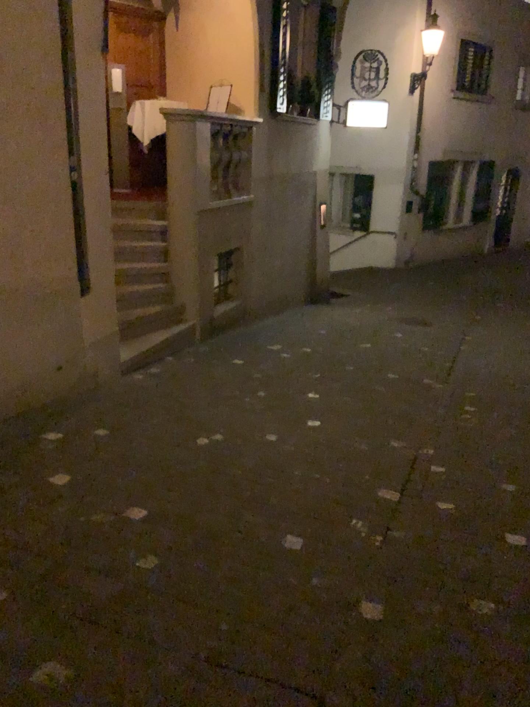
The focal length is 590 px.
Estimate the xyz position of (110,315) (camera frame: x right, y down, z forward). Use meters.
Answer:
(-1.20, -0.24, 4.61)

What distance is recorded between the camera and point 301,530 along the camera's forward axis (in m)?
2.76

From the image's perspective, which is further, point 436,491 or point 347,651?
point 436,491

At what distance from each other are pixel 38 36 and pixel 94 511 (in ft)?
8.98

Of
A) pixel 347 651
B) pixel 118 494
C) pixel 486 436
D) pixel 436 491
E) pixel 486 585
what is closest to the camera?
pixel 347 651

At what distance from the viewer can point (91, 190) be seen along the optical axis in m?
4.14

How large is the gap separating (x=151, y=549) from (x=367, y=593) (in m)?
0.90

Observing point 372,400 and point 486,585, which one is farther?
point 372,400

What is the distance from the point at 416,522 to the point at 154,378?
2573 mm

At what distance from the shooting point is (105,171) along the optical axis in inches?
168

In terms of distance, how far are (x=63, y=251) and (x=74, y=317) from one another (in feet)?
1.60

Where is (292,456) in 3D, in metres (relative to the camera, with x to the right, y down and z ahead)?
(0.18, 0.68, 3.63)

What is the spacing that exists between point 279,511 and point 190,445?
0.90 metres

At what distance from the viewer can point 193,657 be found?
75.4 inches

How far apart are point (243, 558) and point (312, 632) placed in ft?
1.59

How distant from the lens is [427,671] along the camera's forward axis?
1.94 meters

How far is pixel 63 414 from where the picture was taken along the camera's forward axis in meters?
3.81

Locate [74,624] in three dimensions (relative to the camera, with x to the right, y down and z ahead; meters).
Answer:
(-0.64, 0.94, 2.00)

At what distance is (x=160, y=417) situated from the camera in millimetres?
4000

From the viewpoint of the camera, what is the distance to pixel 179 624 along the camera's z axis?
2055 millimetres

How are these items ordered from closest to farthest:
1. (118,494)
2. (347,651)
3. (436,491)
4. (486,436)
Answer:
(347,651), (118,494), (436,491), (486,436)

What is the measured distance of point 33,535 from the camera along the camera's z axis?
2.46 m

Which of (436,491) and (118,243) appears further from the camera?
(118,243)
